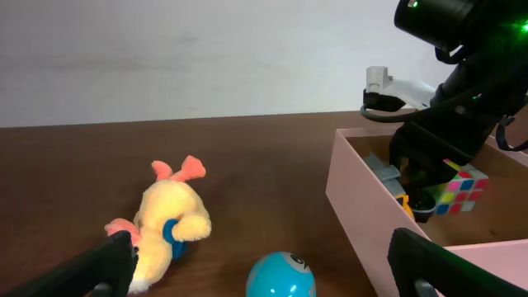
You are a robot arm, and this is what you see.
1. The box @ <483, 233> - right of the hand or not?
Yep
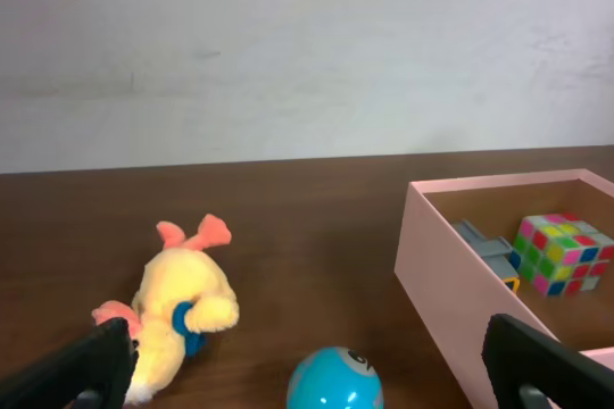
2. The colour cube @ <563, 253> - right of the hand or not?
Yep
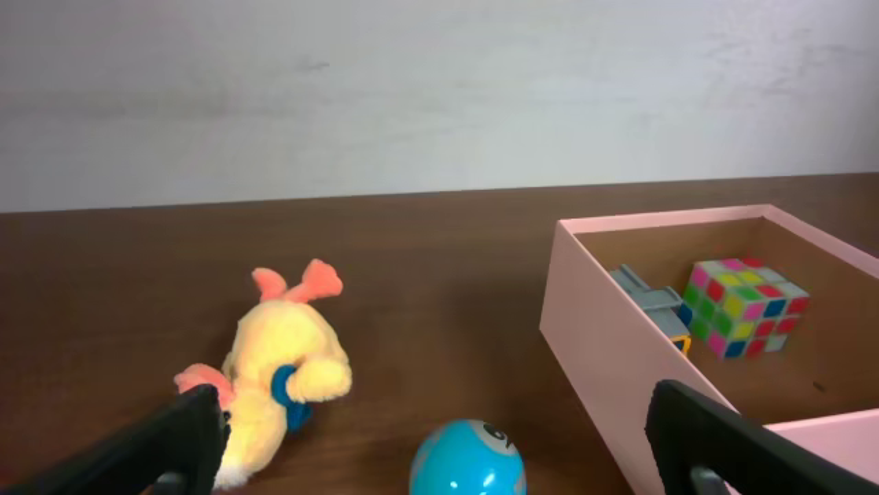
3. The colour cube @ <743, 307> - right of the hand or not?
Yep
